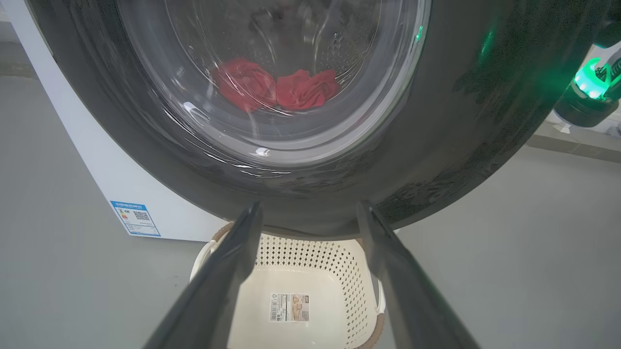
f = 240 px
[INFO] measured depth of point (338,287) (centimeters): 53.1
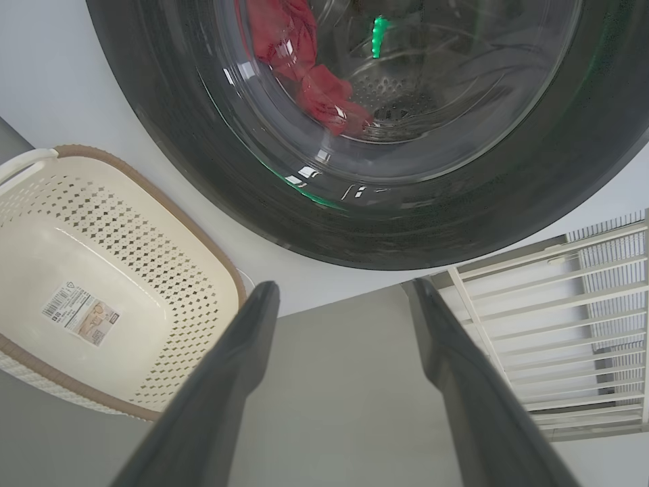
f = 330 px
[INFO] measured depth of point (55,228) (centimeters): 44.4
